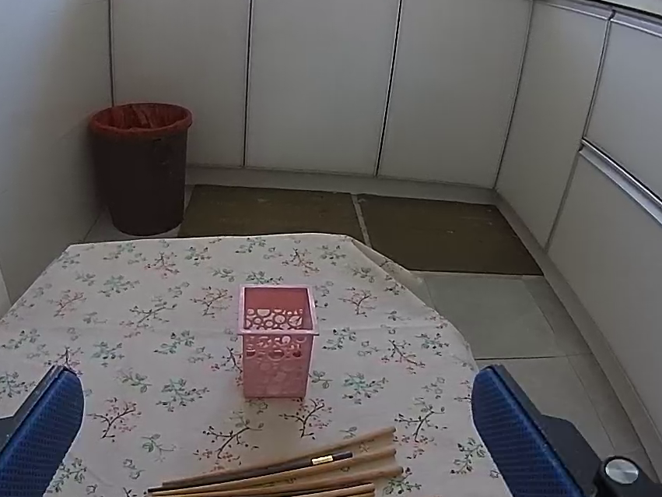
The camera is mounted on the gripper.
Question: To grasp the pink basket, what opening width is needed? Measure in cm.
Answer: about 6.6 centimetres

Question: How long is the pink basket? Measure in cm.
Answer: about 11.8 centimetres

